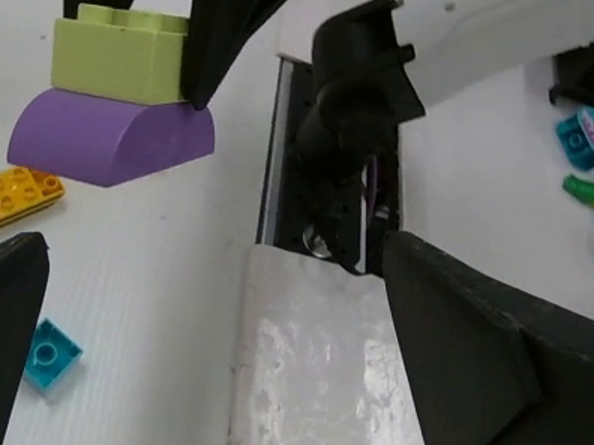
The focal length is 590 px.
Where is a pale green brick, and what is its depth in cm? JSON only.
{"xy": [111, 53], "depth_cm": 15.5}
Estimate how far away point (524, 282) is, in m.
0.52
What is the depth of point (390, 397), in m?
0.42
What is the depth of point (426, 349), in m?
0.12
